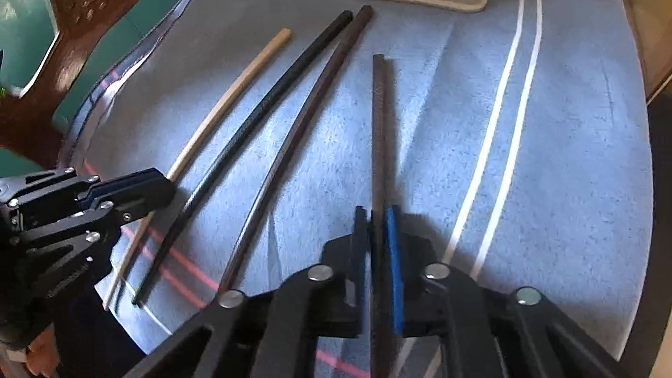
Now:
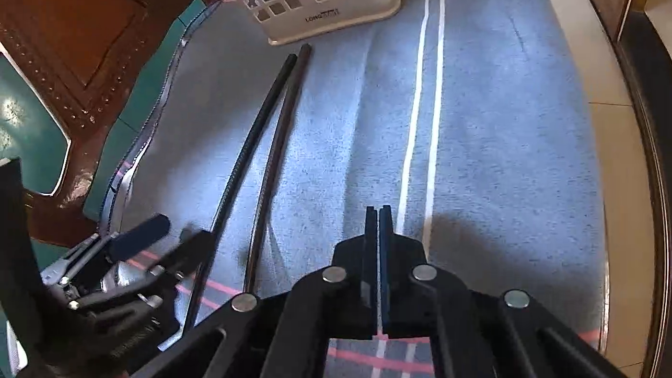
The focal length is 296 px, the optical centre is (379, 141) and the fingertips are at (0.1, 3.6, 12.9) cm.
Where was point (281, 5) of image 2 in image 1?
out of view
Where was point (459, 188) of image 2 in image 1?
[517, 253]
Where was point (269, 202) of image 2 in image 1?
[277, 187]
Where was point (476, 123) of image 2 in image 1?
[551, 182]
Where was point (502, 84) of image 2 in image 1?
[583, 147]
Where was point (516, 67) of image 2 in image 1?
[601, 133]
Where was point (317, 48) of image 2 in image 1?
[380, 16]
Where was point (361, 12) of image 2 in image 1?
out of view
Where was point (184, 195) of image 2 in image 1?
[171, 138]
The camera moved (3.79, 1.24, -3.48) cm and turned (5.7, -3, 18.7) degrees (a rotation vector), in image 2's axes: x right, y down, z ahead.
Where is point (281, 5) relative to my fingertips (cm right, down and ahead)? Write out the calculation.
In image 1: out of view, so can't triangulate
Depth by eye: about 22.6 cm
Right of the camera: about -8.5 cm
Down from the camera: about -11.6 cm
From the fingertips = (right, down, depth) - fingertips = (-8.5, -11.6, 22.6) - (0.1, 3.6, 12.9) = (-8.6, -15.2, 9.7) cm
Between the fingers? no
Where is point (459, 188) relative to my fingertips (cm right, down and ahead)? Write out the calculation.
In image 1: (517, 253)
Lens distortion: too large to triangulate
Depth by eye: about 13.4 cm
Right of the camera = (x - centre x) * depth / focal length = (459 - 379) * 13.4 / 296 = 3.6 cm
Down from the camera = (y - centre y) * depth / focal length = (188 - 141) * 13.4 / 296 = 2.1 cm
From the fingertips = (right, down, depth) - fingertips = (3.6, 2.1, 13.4) - (0.1, 3.6, 12.9) = (3.5, -1.5, 0.5) cm
Between the fingers? maybe
